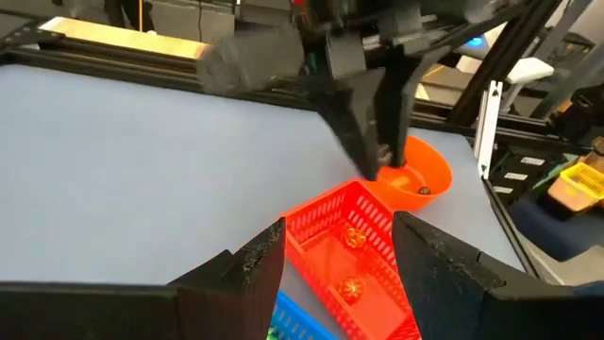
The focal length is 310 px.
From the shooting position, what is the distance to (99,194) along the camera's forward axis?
0.327m

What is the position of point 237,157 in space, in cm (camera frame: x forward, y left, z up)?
(40.5, 8.9, 2.2)

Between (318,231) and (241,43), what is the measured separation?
0.256m

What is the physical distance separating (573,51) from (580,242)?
8.257ft

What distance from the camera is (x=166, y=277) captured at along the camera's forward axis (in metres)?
0.282

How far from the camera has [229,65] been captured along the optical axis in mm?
123

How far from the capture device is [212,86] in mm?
149

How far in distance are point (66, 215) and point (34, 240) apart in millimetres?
32

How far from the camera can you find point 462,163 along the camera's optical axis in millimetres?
494

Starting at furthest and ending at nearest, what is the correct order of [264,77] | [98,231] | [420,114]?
[420,114] > [98,231] > [264,77]

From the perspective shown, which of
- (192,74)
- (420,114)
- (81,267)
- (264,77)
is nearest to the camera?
(264,77)

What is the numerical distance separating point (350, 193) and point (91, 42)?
0.500 metres

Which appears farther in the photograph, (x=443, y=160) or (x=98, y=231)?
(x=443, y=160)

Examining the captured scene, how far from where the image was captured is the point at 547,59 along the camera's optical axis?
2.490 meters

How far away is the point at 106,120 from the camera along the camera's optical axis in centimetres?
40.4

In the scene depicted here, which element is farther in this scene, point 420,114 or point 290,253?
point 420,114

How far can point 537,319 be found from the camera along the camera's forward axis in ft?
0.150

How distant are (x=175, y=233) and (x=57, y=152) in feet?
0.600

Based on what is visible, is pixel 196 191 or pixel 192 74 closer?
pixel 196 191

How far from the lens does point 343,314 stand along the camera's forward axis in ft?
0.819

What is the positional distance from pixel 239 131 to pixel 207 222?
0.159 metres

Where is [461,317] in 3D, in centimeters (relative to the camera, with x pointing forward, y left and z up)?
(6.5, -3.4, -3.1)

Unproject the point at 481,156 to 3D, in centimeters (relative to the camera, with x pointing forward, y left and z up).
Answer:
(48.2, -28.1, 2.7)
